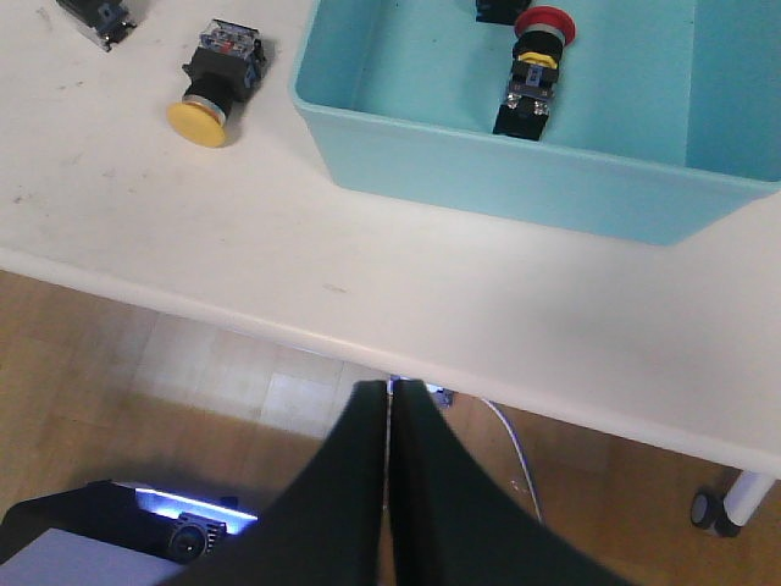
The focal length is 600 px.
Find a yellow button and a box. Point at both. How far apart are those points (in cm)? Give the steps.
Yellow button: at (190, 121), depth: about 37.9 cm
Box: at (660, 141), depth: about 38.6 cm
Offset in the image plane: about 29.7 cm
Depth offset = 38.6 - 37.9 = 0.7 cm
Total distance = sqrt(offset in the image plane^2 + depth offset^2) = sqrt(29.7^2 + 0.7^2) = 29.7 cm
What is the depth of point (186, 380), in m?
1.114
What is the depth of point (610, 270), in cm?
37.0
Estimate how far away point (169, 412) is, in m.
1.093
